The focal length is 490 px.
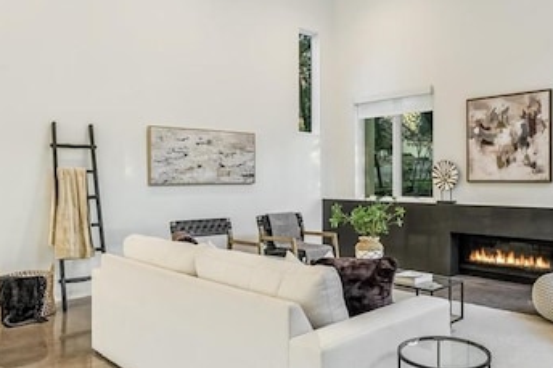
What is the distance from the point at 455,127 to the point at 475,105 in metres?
0.38

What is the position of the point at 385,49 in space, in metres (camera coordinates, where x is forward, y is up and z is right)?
(6.99, 2.00, 1.62)

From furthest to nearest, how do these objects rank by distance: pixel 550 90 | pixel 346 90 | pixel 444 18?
pixel 346 90
pixel 444 18
pixel 550 90

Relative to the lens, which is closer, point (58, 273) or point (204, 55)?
point (58, 273)

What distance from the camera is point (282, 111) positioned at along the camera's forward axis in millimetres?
7108

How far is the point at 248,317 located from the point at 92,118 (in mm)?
3964

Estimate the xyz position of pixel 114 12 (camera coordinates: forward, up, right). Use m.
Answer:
(5.61, 1.90, -1.74)

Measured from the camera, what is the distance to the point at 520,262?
5.40 meters

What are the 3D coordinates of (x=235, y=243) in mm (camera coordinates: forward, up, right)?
(5984, -713, -461)

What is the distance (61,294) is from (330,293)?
3860 millimetres

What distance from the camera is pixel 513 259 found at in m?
5.47

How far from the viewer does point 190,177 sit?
20.2 ft

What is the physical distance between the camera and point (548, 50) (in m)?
5.03

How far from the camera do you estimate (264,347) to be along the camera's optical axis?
2127mm

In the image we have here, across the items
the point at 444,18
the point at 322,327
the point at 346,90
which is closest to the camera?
the point at 322,327

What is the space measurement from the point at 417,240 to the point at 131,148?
3.71m

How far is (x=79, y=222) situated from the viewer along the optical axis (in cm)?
518

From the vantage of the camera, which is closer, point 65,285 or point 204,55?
point 65,285

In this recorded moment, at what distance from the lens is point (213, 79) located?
20.9 ft

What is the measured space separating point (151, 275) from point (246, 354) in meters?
1.00

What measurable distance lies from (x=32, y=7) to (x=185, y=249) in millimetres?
3523

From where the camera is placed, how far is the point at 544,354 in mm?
3174
